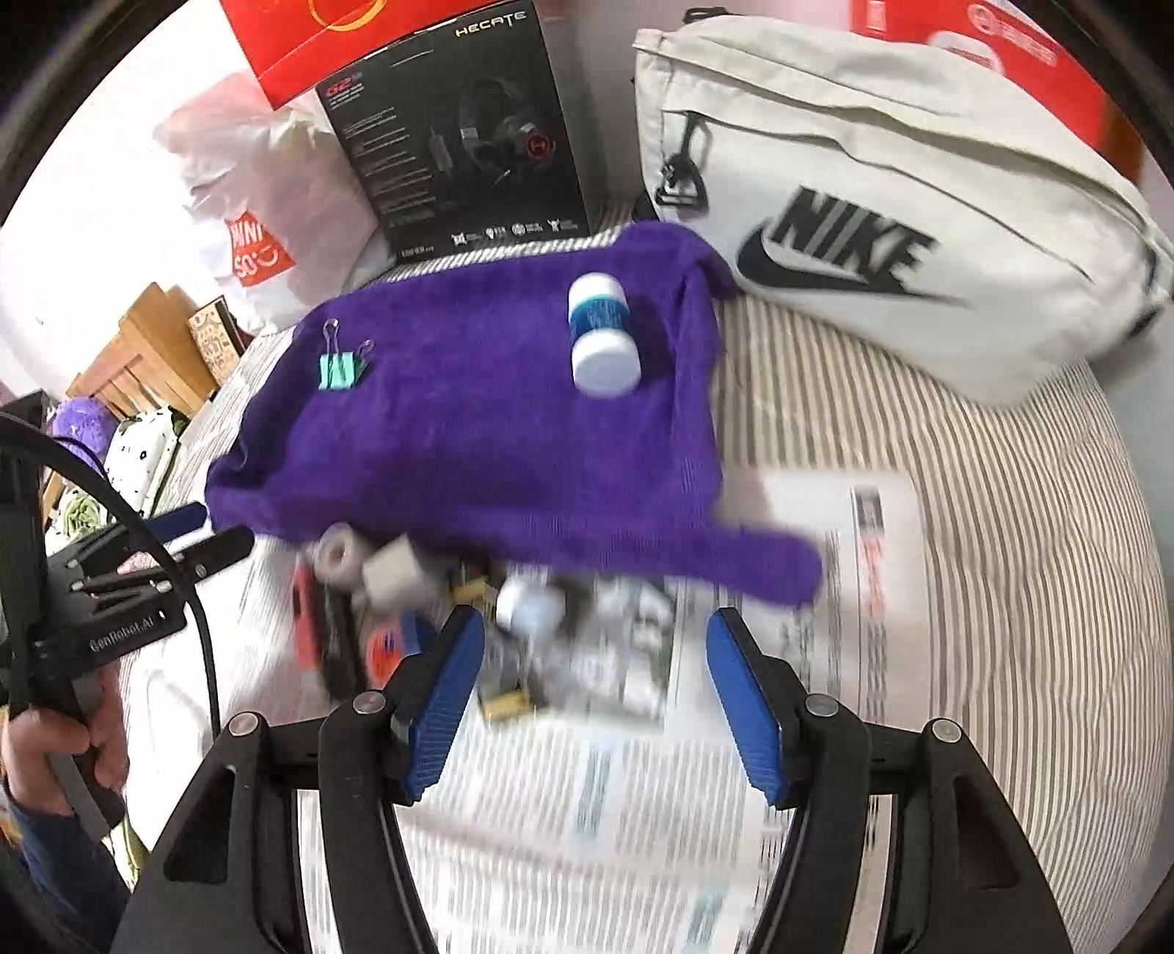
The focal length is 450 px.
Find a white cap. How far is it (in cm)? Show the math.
Pixel: (605, 359)
Edge pixels: (571, 362), (640, 362)
Apparent size = 640 - 571 = 69 px
Physical size ~ 3.5 cm
Distance = focal length * physical size / apparent size = 450 * 3.5 / 69 = 22.8 cm
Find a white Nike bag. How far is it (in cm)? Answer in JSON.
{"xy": [894, 194], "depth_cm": 15.5}
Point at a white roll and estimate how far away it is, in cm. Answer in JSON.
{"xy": [340, 555], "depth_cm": 20.5}
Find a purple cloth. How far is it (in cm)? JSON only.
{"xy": [467, 439], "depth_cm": 25.0}
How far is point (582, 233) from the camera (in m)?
0.354
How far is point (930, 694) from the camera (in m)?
0.140
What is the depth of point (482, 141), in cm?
27.5
